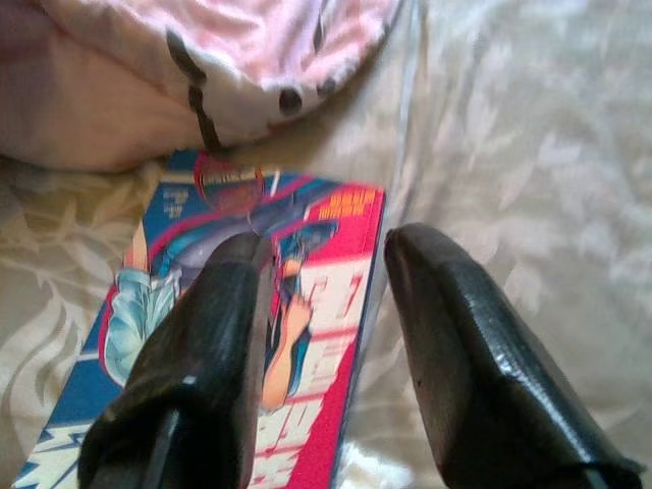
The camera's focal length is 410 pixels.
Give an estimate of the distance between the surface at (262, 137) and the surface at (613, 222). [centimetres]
about 23.8 centimetres

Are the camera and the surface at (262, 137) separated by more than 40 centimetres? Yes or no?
no

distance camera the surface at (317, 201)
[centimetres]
about 26.4 centimetres

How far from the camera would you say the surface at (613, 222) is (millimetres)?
about 257 millimetres

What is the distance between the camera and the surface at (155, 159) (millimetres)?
about 283 millimetres

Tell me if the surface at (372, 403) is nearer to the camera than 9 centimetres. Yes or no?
no

